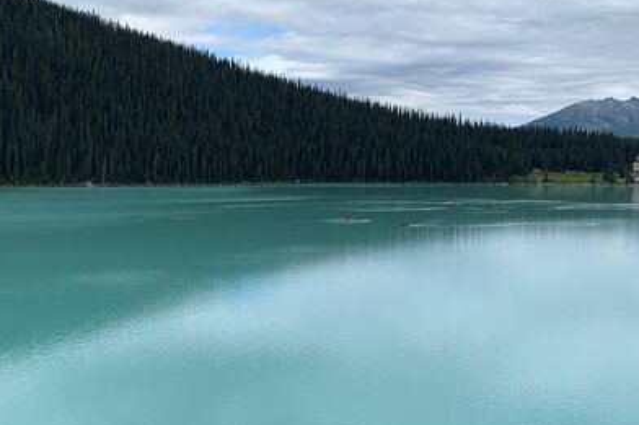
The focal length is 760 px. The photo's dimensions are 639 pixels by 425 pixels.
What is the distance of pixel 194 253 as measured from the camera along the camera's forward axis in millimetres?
80329

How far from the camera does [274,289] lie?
198 feet

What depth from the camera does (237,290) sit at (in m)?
59.3

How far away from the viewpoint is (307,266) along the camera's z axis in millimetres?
72478

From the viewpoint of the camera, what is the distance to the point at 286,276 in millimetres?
66406

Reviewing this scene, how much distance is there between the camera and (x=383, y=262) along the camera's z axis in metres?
75.4

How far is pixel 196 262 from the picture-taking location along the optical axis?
73465 mm

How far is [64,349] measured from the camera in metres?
42.0

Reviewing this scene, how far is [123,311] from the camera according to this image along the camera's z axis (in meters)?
51.5
